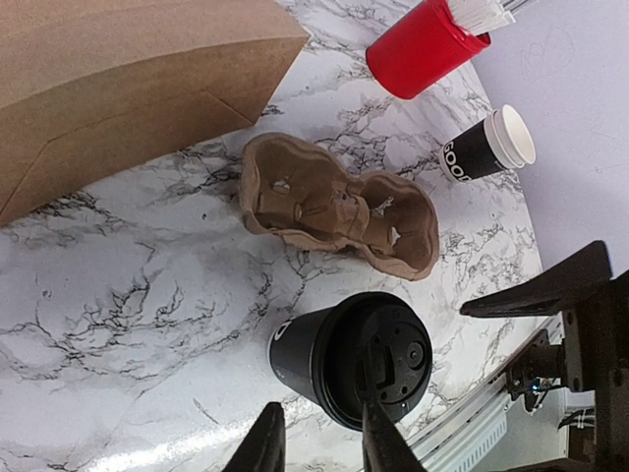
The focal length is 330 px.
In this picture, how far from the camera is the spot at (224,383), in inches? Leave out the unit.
9.6
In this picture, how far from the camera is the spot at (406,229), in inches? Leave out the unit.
14.0
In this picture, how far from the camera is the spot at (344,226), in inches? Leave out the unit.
11.6
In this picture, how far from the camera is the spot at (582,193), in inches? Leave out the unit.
22.0
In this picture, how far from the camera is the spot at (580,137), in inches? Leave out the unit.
21.4
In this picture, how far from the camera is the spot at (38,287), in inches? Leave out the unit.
7.2
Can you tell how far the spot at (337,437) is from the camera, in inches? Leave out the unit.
11.1
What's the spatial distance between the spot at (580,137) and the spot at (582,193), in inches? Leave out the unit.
4.8
